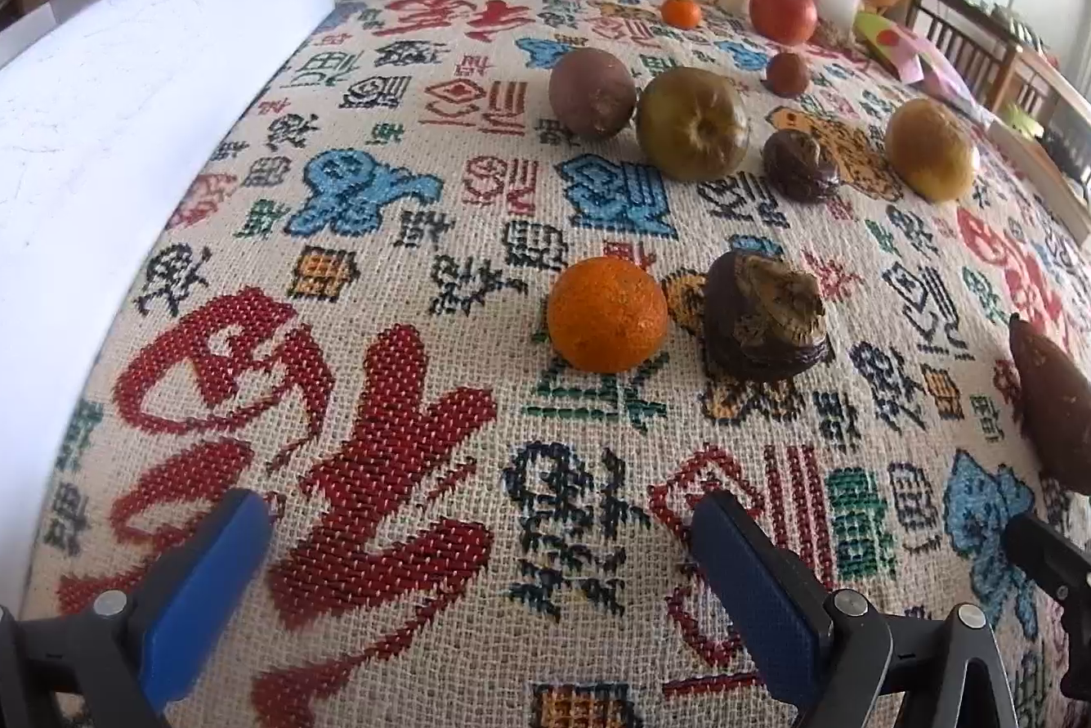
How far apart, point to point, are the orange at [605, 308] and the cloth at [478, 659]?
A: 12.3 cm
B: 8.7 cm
B
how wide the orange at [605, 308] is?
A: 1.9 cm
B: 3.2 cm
B
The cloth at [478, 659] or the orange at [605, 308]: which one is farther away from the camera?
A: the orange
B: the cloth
A
